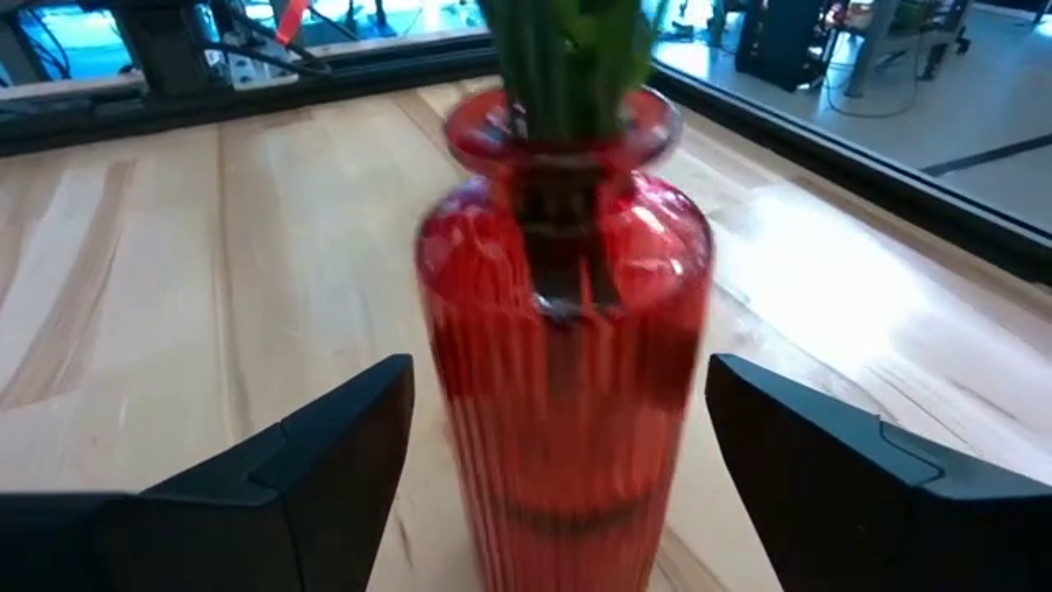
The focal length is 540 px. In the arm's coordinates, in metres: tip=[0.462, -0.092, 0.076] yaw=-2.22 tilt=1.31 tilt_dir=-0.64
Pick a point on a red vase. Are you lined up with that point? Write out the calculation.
Red vase: at (561, 356)
Where the gripper would land if it went straight down: (565, 573)
Error right in the picture ≈ -0.004 m
Error up in the picture ≈ -0.021 m (measured in the arm's xy plane; from this camera angle, the point appears above the landing spot)
Picture right, in the arm's axes = (cos(yaw), sin(yaw)) = (cos(-2.22), sin(-2.22)) = (-0.605, -0.797)
Picture up, in the arm's axes = (-sin(yaw), cos(yaw)) = (0.797, -0.605)
Move = error right * picture right + error up * picture up = -0.004 * (-0.605, -0.797) + (-0.021) * (0.797, -0.605) = (-0.014, 0.016) m
Target = tip + move = (0.462, -0.092) + (-0.014, 0.016) = (0.448, -0.076) m
Distance to move = sqrt((-0.014)^2 + 0.016^2) = 0.021 m
Lined up (within 0.02 m)? 0.021 >= 0.02, so no
